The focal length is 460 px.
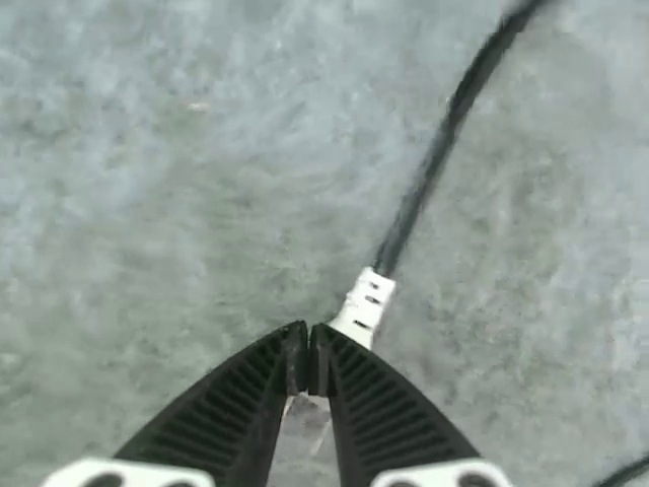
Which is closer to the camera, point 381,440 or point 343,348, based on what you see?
point 381,440

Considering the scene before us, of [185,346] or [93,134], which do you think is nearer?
[93,134]

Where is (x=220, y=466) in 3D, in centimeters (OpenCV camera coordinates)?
(-1.9, 3.8, 7.8)

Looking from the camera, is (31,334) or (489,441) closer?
(31,334)

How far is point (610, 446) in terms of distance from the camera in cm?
18.1

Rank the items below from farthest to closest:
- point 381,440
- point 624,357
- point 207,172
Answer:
point 624,357
point 207,172
point 381,440

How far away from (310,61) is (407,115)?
26 mm

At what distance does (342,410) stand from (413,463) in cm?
1.9

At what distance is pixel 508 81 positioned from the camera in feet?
0.366

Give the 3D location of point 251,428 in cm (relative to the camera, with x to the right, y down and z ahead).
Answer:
(-1.6, 3.5, 8.7)

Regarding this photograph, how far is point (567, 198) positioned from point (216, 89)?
98 mm

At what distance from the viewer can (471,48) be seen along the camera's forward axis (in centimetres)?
10.6

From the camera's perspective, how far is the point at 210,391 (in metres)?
0.094

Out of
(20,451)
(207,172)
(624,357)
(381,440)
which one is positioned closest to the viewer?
(381,440)

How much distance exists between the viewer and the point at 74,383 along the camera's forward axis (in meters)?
0.121

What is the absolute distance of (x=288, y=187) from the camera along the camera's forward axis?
0.111 metres

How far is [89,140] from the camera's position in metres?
0.098

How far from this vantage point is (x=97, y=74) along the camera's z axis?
0.308 ft

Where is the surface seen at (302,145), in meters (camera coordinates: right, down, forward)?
(-0.008, -0.023, 0.108)

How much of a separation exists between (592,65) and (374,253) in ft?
0.235

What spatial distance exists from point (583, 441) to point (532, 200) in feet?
0.359

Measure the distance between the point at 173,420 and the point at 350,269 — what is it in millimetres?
58

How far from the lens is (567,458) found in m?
0.179
